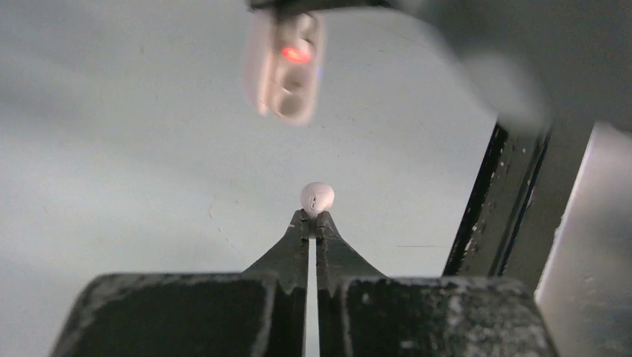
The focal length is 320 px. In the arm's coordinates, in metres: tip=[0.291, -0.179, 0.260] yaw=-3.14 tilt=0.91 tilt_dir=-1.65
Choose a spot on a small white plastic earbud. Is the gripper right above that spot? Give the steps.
Small white plastic earbud: pixel (317, 193)
Spot straight below the gripper: (295, 202)
Gap right in the picture ≈ 0.001 m
Gap up in the picture ≈ 0.013 m
Picture right, in the arm's axes = (cos(yaw), sin(yaw)) = (cos(-3.14), sin(-3.14)) = (-1.000, -0.002)
Picture up, in the arm's axes = (-sin(yaw), cos(yaw)) = (0.002, -1.000)
Move = gap right × picture right + gap up × picture up = 0.001 × (-1.000, -0.002) + 0.013 × (0.002, -1.000) = (-0.001, -0.013) m
Target = tip + move = (0.291, -0.179) + (-0.001, -0.013) = (0.290, -0.192) m
Distance to move = √((-0.001)² + (-0.013)²) = 0.013 m
Lined up (within 0.02 m)? 0.013 < 0.02, so yes
